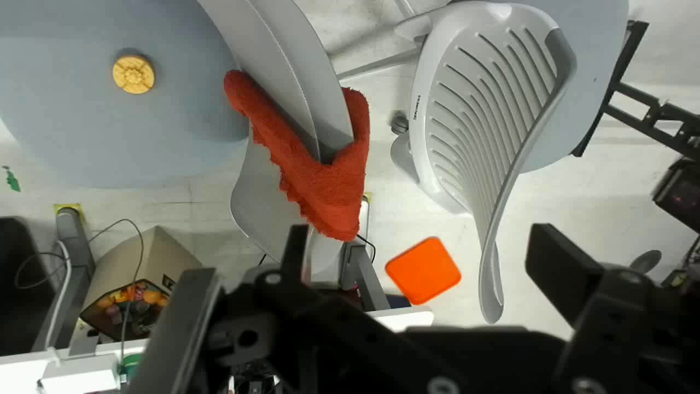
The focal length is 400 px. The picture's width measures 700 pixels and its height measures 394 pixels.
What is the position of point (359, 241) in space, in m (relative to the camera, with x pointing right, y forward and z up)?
(0.046, 1.811, -0.203)

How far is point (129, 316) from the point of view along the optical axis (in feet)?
4.748

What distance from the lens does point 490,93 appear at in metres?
0.661

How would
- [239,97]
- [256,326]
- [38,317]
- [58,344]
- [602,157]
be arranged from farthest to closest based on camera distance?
[602,157]
[38,317]
[58,344]
[239,97]
[256,326]

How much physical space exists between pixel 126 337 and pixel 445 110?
4.565ft

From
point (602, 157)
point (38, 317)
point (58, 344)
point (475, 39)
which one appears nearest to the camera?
point (475, 39)

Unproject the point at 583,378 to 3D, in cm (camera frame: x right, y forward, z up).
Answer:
(4.1, 7.0, -3.2)

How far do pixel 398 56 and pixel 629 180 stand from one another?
1526 mm

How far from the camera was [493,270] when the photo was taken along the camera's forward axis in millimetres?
595

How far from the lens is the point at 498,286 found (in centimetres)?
65.3

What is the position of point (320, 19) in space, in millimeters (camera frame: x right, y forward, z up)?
(-88, 1231, 543)

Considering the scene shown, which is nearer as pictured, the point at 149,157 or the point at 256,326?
the point at 256,326

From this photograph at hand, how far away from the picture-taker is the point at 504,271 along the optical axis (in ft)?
7.134

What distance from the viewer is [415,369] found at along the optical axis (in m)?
0.071

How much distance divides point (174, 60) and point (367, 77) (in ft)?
2.386

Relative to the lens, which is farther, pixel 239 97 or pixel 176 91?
pixel 176 91

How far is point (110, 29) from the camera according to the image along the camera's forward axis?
28.63 inches

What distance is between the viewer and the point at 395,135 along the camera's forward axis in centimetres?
153.8

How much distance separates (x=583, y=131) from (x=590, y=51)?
216 mm

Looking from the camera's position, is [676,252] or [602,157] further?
[676,252]

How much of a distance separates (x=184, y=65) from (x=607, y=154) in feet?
6.139

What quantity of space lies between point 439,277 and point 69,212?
5.243ft

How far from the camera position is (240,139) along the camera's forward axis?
913mm
